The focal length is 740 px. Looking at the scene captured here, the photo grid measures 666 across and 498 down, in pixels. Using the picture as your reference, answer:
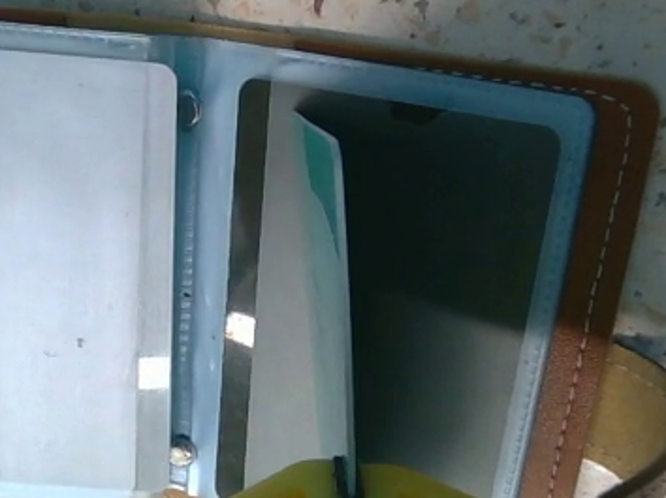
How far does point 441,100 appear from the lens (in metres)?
0.111

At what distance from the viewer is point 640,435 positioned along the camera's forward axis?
11.6 centimetres

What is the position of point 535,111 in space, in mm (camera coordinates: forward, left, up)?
(107, -30, 20)

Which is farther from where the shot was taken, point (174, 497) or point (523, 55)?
point (174, 497)

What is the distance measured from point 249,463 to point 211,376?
1.9cm

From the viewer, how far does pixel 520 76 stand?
4.40 inches

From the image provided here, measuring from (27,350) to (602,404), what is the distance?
0.335ft

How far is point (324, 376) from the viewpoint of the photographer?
0.118m

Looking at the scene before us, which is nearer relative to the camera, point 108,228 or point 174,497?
point 108,228

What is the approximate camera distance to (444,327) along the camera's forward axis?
11.9 cm

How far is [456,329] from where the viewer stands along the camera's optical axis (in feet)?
0.390

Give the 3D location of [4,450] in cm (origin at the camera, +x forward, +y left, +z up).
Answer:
(14.6, 6.4, -3.9)

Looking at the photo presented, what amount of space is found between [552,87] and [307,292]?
0.170ft

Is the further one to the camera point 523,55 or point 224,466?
point 224,466

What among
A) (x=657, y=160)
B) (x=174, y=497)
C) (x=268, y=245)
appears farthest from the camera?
(x=174, y=497)

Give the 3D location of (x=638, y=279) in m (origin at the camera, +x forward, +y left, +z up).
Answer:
(0.114, -0.048, -0.005)

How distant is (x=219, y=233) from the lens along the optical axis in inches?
5.16

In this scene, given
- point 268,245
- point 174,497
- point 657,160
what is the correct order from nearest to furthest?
point 657,160
point 268,245
point 174,497

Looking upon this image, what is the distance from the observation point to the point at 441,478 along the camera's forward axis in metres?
0.128

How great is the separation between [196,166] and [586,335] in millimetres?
71

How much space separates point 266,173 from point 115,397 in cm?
5.3

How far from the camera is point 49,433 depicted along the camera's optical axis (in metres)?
0.144

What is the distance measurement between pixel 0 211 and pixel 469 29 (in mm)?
85
